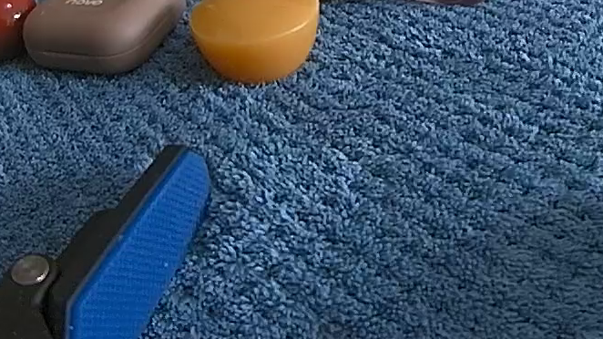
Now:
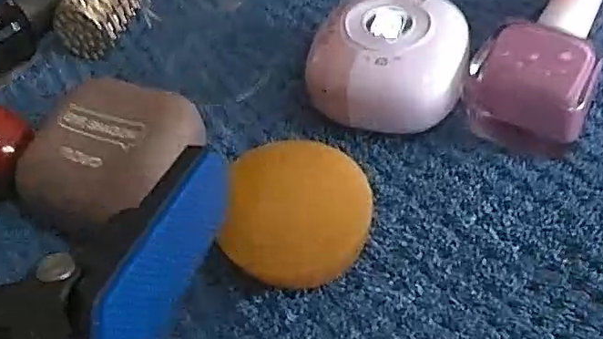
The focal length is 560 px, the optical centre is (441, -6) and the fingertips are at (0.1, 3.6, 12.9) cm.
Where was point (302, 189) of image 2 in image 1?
[262, 0]
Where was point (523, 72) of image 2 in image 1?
out of view
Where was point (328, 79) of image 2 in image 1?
out of view
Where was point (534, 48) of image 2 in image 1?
out of view
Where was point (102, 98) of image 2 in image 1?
out of view
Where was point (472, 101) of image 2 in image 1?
out of view
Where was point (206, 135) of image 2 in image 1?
[185, 0]
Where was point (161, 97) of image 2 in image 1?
out of view
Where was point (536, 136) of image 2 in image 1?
out of view
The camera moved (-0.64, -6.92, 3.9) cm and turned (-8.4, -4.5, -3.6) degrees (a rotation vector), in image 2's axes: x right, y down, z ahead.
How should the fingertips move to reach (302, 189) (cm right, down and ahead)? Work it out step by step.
Match in image 1: (262, 0)
Lens distortion: noticeable, but triangulation still works here
Without the rotation = (262, 0) rotated by (8.4, 4.5, 3.6) degrees = (310, -92)
Shift in y = -92 − 189 = -281 px
Pixels from centre = -92 − (-6) = -86 px
Depth = (focal length × move down − pixels from centre × move ahead) ÷ shift = (560 × (-6.92) − (-86) × 3.9) ÷ (-281) = (-3875.2 − (-335.4)) ÷ (-281) = -3539.8 ÷ (-281) = 12.6 cm
Right of the camera ≈ -3.3 cm
Down from the camera ≈ 4.7 cm
Offset = (right, down, depth) − fingertips = (-3.3, 4.7, 12.6) − (0.1, 3.6, 12.9) = (-3.4, 1.1, -0.3) cm
If I closed now, would that point be between the fingertips? maybe
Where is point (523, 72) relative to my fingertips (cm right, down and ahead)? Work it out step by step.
Match in image 1: out of view, so can't triangulate
Estimated depth ≈ 15.4 cm
Right of the camera = (x − centre x) × depth ÷ focal length = (523 − 441) × 15.4 ÷ 560 = 2.3 cm
Down from the camera = (y − centre y) × depth ÷ focal length = (72 − (-6)) × 15.4 ÷ 560 = 2.1 cm
Offset = (right, down, depth) − fingertips = (2.3, 2.1, 15.4) − (0.1, 3.6, 12.9) = (2.2, -1.5, 2.5) cm
If I closed now, would that point be between the fingertips? no
